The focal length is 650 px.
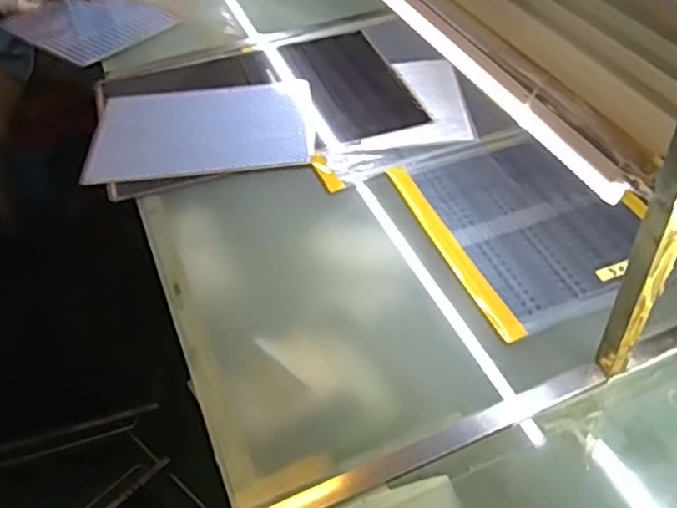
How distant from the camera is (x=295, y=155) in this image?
1.222 metres

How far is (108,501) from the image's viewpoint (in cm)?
134.8

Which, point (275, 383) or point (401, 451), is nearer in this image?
point (401, 451)

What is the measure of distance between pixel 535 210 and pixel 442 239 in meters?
0.169

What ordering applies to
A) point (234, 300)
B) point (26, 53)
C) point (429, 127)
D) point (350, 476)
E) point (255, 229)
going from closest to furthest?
point (350, 476) < point (234, 300) < point (255, 229) < point (429, 127) < point (26, 53)

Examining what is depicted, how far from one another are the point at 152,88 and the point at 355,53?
1.827ft

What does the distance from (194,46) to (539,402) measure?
115.1 centimetres

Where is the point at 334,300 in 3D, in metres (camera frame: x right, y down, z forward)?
(-0.006, 0.072, 1.018)

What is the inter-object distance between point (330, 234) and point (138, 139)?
43.8cm

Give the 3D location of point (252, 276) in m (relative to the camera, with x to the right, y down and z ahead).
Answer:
(-0.138, 0.036, 1.059)

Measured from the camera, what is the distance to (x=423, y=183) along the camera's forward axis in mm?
1159

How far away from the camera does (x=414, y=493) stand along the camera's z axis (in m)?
0.770

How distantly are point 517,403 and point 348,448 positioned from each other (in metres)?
0.231

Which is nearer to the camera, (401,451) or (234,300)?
(401,451)

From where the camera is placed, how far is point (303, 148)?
1.235 meters

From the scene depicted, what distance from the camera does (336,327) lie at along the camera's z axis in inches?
38.69

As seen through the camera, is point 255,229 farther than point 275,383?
Yes

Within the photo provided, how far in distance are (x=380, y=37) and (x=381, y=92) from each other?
17.4 cm

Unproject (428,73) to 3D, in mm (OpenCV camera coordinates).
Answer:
(195, -391, 1406)

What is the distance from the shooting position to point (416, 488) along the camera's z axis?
0.773m

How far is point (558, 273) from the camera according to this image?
99.9 centimetres

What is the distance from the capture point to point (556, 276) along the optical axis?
39.12 inches

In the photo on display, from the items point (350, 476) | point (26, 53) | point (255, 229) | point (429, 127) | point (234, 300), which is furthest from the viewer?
point (26, 53)
